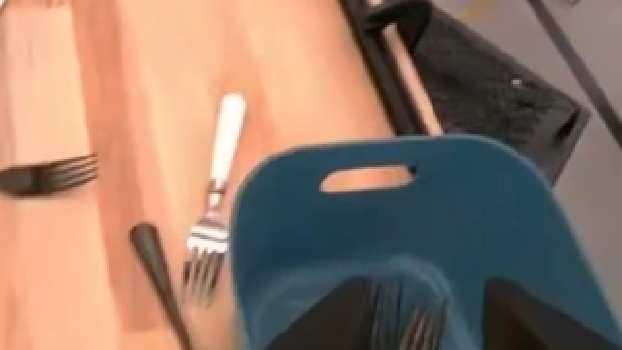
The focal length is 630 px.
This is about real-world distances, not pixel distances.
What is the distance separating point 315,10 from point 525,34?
5.488 feet

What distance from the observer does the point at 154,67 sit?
1.591 feet

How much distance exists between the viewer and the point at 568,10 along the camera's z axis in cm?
217.4

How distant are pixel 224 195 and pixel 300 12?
0.663ft

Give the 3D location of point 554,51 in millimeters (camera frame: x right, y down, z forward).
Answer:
(806, -407, 2025)

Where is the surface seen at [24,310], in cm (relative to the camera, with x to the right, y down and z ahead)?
(-15.9, 7.6, 36.5)

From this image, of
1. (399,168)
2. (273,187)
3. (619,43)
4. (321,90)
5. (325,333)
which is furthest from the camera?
(619,43)

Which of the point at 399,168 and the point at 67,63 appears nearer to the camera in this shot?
the point at 399,168

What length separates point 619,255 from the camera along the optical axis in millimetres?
1581

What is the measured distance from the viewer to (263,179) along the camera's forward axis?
1.073ft

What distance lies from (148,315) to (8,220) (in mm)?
102

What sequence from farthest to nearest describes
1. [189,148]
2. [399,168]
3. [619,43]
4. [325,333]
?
[619,43] > [189,148] > [399,168] > [325,333]

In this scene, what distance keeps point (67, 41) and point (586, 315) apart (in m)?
0.399

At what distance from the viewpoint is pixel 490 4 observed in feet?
6.857

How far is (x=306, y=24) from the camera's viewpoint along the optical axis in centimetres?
55.0

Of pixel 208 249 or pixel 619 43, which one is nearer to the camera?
pixel 208 249

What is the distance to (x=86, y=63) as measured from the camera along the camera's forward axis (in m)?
0.472

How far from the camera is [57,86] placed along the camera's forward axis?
45.6cm

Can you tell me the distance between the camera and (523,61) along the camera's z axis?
1961 mm

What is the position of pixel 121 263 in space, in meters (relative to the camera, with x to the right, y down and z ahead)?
(-0.114, 0.054, 0.393)

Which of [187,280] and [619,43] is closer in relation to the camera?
[187,280]

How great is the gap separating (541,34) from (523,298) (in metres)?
2.158

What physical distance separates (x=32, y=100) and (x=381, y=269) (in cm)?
26.2
